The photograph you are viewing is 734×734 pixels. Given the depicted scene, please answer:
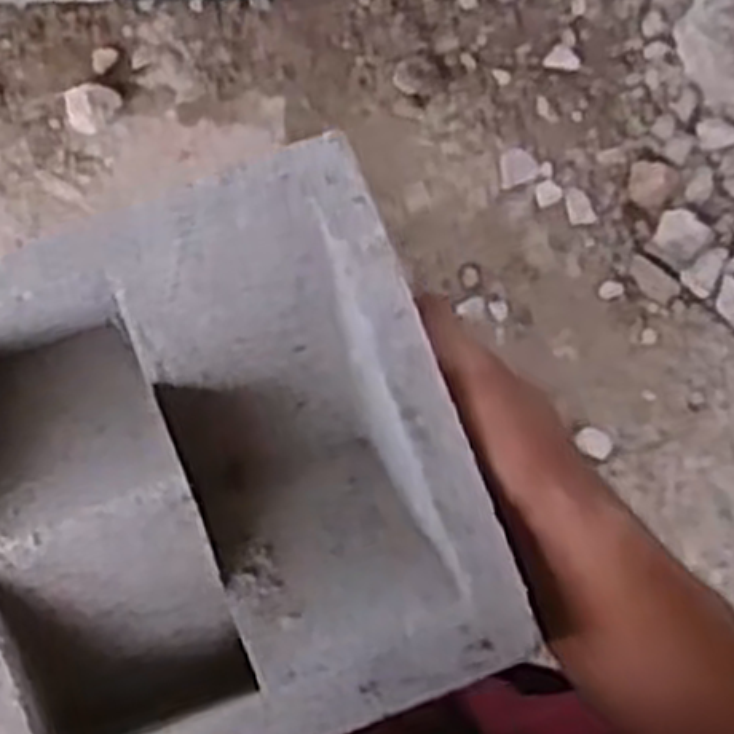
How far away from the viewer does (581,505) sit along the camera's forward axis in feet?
1.507

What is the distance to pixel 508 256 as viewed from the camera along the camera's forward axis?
5.514 feet

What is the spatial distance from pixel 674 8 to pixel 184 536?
153.6 centimetres

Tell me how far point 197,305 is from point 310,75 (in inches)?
53.04

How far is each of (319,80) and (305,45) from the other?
0.190ft

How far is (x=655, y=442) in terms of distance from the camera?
5.412ft

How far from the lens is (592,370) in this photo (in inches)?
66.11

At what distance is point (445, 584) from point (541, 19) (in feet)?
4.925

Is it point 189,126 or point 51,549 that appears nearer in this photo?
point 51,549

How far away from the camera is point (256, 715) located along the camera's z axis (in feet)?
1.403

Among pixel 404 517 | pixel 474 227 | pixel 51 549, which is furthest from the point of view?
pixel 474 227

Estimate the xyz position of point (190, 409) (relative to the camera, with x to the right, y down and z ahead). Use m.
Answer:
(-0.067, 0.016, 0.486)

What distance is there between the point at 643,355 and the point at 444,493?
127.3 centimetres

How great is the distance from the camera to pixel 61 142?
1.671m

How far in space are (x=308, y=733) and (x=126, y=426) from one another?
12.7 cm

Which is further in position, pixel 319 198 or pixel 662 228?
pixel 662 228

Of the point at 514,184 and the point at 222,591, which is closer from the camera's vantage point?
the point at 222,591

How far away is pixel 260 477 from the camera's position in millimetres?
509

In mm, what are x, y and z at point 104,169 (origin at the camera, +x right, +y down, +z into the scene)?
(-338, -252, 1659)

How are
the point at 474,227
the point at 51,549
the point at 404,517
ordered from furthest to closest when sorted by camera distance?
the point at 474,227
the point at 404,517
the point at 51,549

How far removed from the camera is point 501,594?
1.467 ft

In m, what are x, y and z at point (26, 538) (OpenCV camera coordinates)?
(-0.117, 0.059, 0.429)

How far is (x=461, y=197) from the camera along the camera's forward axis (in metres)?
1.720
